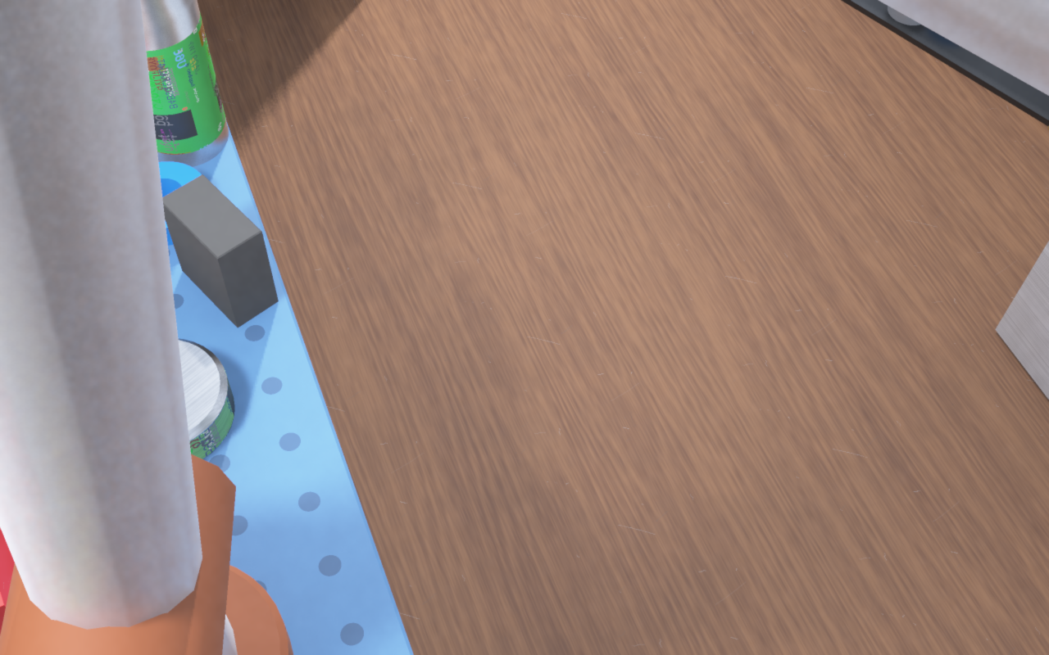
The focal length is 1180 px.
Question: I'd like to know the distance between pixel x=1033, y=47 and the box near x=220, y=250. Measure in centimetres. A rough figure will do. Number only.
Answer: 60

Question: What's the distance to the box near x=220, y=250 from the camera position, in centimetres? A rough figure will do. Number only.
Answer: 76

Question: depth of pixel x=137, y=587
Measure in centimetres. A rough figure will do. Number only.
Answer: 48

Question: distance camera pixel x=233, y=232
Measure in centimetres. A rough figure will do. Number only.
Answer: 76

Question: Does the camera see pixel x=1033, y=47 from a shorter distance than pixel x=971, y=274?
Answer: Yes.

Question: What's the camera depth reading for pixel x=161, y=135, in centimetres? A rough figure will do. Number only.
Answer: 87

